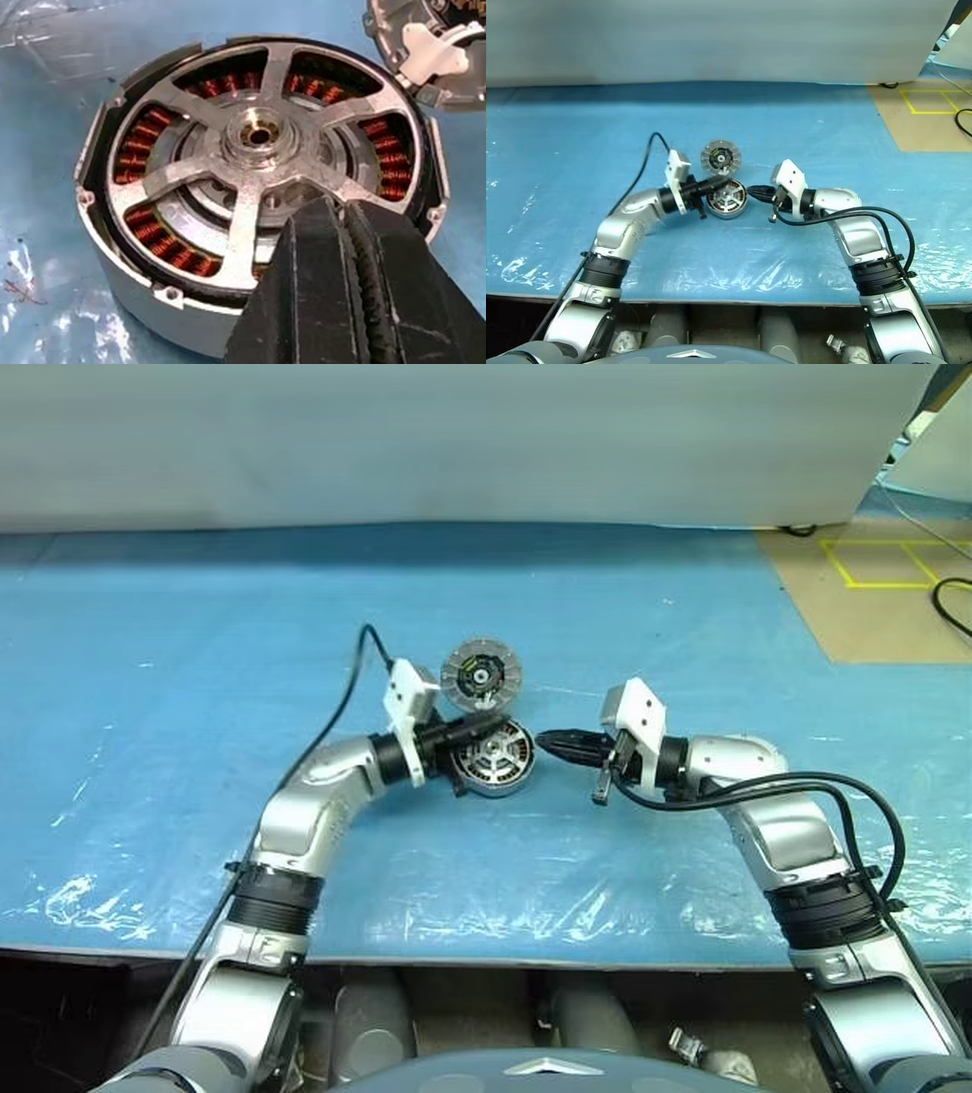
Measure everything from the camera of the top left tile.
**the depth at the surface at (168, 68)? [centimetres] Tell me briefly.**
Looking through the camera, the surface at (168, 68) is about 16.6 centimetres away.

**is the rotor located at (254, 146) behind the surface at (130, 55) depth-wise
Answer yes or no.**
No

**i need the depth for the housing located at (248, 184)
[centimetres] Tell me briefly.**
Along the camera's viewing axis, the housing located at (248, 184) is 13.9 centimetres out.

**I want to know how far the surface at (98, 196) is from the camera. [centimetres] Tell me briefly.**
Looking through the camera, the surface at (98, 196) is about 14.4 centimetres away.

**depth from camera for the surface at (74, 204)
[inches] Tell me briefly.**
The surface at (74, 204) appears at a camera distance of 7.1 inches.

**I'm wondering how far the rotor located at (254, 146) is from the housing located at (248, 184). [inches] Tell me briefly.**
Between the housing located at (248, 184) and the rotor located at (254, 146), the distance is 0.5 inches.

